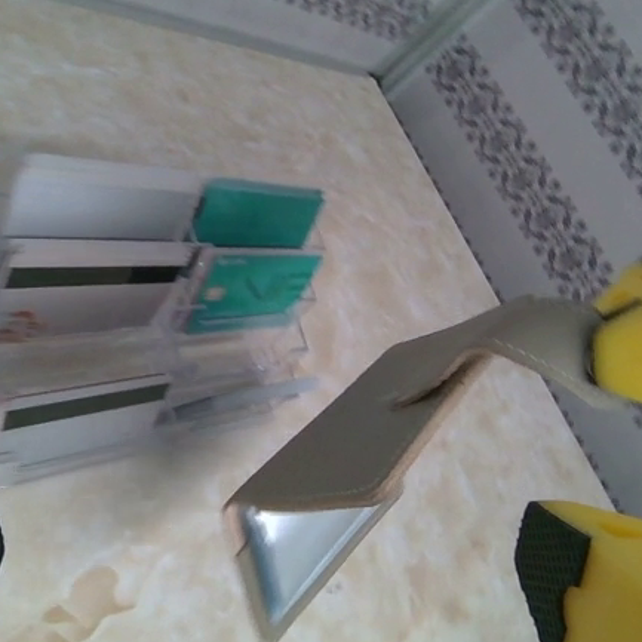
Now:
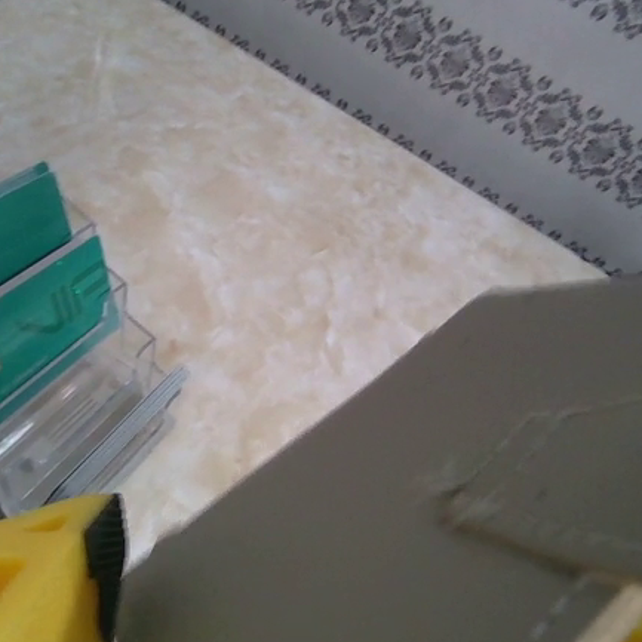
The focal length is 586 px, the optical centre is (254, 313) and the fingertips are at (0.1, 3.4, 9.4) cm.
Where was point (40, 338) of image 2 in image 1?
[249, 298]
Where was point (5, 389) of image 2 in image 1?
[211, 313]
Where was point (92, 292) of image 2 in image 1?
[291, 291]
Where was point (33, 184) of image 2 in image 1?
[309, 200]
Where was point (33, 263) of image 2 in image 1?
[276, 247]
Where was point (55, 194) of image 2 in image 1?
[312, 214]
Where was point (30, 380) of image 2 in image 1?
[224, 319]
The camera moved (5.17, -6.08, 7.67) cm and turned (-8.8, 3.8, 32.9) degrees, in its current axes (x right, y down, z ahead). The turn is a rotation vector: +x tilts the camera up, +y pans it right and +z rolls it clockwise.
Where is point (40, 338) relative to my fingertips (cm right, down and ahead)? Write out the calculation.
In image 1: (249, 298)
Lens distortion: small
Corrected for the turn = (249, 298) rotated by (8.8, -3.8, -32.9) degrees = (179, 228)
Parallax in x = 179 - 40 = 139 px
Pixels from centre = 179 - 254 = -75 px
Depth = (focal length * move right - pixels from centre * move ahead) / parallax = (586 * 5.17 - (-75) * 7.67) / 139 = (3029.62 - (-575.25)) / 139 = 3604.87 / 139 = 25.9 cm
Right of the camera = (x - centre x) * depth / focal length = (40 - 254) * 25.9 / 586 = -9.5 cm
Down from the camera = (y - centre y) * depth / focal length = (338 - 313) * 25.9 / 586 = 1.1 cm
From the fingertips = (right, down, depth) - fingertips = (-9.5, 1.1, 25.9) - (0.1, 3.4, 9.4) = (-9.6, -2.3, 16.5) cm
Between the fingers? no
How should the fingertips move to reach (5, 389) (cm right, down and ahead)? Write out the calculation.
In image 1: (211, 313)
Lens distortion: small
Corrected for the turn = (211, 313) rotated by (8.8, -3.8, -32.9) degrees = (155, 262)
Parallax in x = 155 - 5 = 150 px
Pixels from centre = 155 - 254 = -99 px
Depth = (focal length * move right - pixels from centre * move ahead) / parallax = (586 * 5.17 - (-99) * 7.67) / 150 = (3029.62 - (-759.33)) / 150 = 3788.95 / 150 = 25.3 cm
Right of the camera = (x - centre x) * depth / focal length = (5 - 254) * 25.3 / 586 = -10.8 cm
Down from the camera = (y - centre y) * depth / focal length = (389 - 313) * 25.3 / 586 = 3.3 cm
From the fingertips = (right, down, depth) - fingertips = (-10.8, 3.3, 25.3) - (0.1, 3.4, 9.4) = (-10.9, -0.1, 15.9) cm
Between the fingers? no
